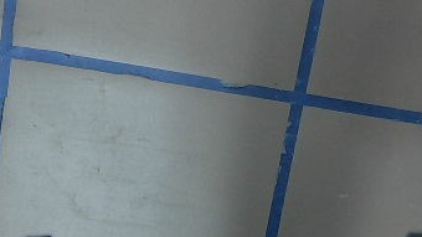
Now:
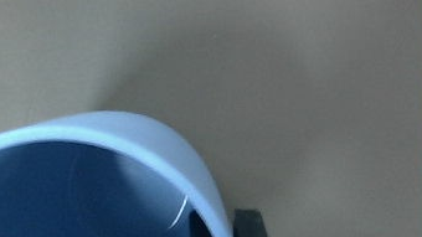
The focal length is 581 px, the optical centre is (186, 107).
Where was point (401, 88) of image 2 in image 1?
out of view
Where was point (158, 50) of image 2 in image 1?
out of view
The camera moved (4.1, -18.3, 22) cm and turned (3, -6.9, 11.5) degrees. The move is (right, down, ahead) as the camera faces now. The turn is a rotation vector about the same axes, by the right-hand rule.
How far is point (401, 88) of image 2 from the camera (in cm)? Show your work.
In image 1: out of view, so can't triangulate
Depth by eye ≈ 21.5 cm
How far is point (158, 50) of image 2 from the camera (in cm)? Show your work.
In image 1: out of view, so can't triangulate
Depth by eye ≈ 22.5 cm
